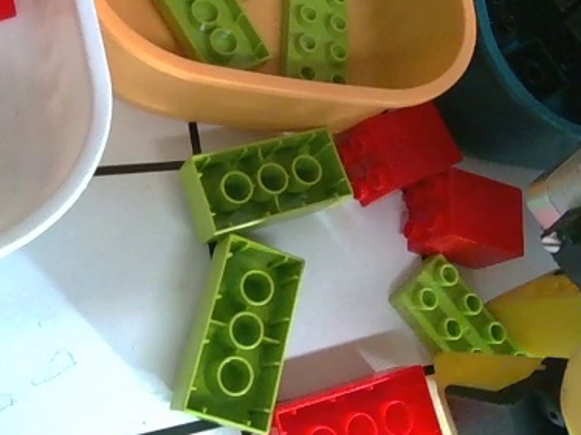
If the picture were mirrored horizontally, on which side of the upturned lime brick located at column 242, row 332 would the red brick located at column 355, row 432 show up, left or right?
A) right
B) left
B

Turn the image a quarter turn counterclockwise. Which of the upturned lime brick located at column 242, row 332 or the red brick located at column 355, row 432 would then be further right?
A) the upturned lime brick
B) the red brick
B

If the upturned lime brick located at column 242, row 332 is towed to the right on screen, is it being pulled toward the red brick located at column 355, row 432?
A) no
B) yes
B

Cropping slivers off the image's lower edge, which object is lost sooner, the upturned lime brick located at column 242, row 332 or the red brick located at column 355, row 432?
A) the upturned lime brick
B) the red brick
B

